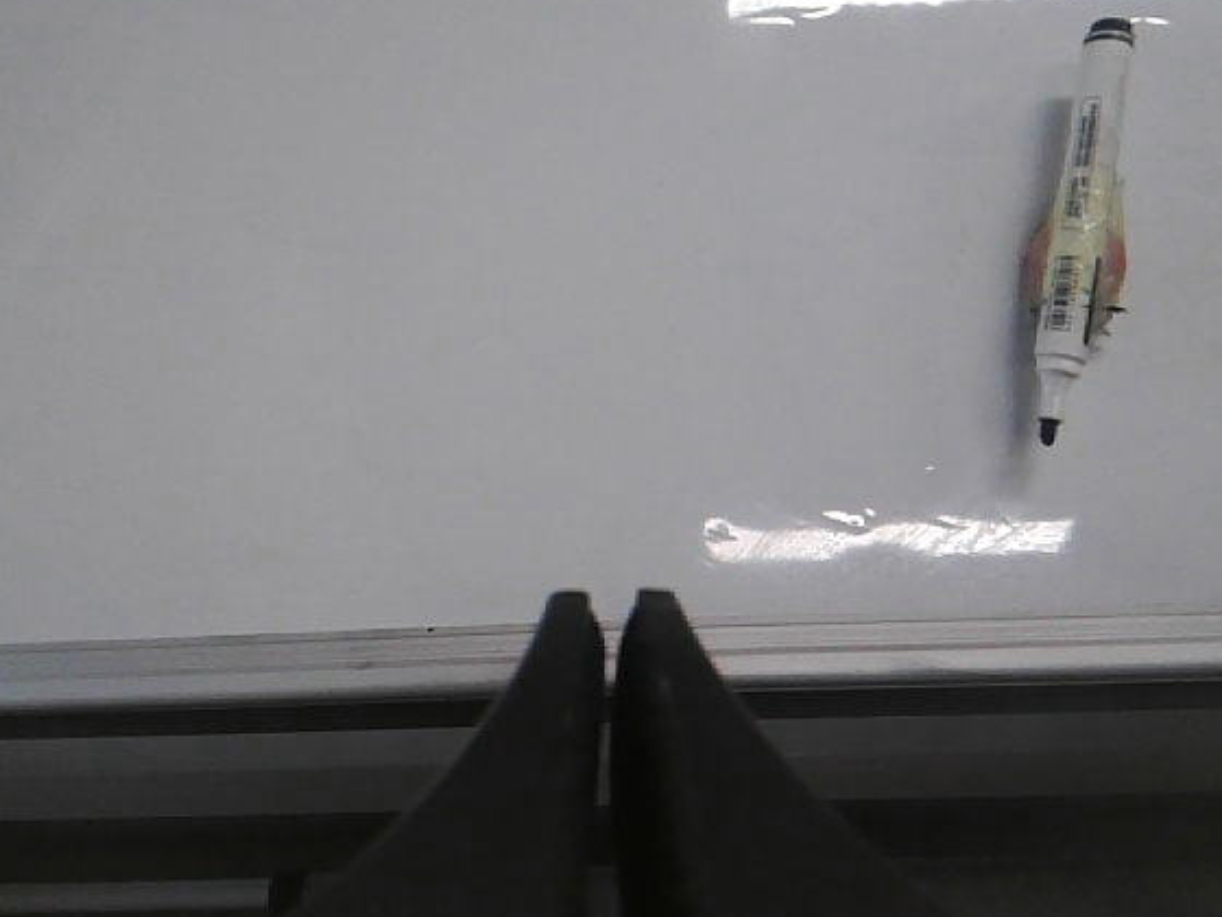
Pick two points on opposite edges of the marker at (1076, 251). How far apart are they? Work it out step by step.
Real size ≈ 11.3 cm
Opposite edges: (1072, 384), (1085, 37)
Size in the image = √((1085 - 1072)² + (384 - 37)²) = 347 px
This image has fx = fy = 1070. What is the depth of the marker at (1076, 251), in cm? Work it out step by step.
Distance = focal length · real size / size in the image = 1070 · 11.3 / 347 = 34.8 cm
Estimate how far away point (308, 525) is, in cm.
33.2
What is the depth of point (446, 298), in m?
0.349
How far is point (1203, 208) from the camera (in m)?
0.354
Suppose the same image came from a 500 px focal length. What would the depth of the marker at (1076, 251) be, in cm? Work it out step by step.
Distance = focal length · real size / size in the image = 500 · 11.3 / 347 = 16.3 cm
